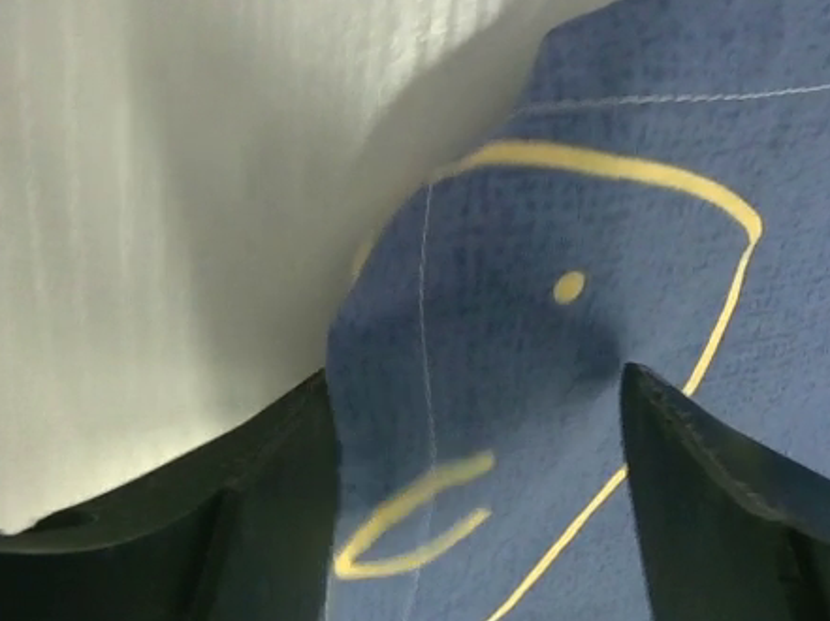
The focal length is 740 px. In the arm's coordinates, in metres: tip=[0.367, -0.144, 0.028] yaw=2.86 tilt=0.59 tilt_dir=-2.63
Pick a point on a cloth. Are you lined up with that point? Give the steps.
Cloth: at (808, 215)
Spot straight below the gripper: (469, 368)
Gap right in the picture ~ 0.089 m
Gap up in the picture ~ 0.020 m
Picture right, in the arm's axes = (cos(yaw), sin(yaw)) = (cos(2.86), sin(2.86)) = (-0.961, 0.278)
Picture up, in the arm's axes = (-sin(yaw), cos(yaw)) = (-0.278, -0.961)
Move = gap right * picture right + gap up * picture up = 0.089 * (-0.961, 0.278) + 0.020 * (-0.278, -0.961) = (-0.091, 0.006) m
Goal = tip + move = (0.367, -0.144) + (-0.091, 0.006) = (0.276, -0.138) m
Length of the move = sqrt((-0.091)**2 + 0.006**2) = 0.091 m
Lined up (within 0.02 m)? 0.091 >= 0.02, so no
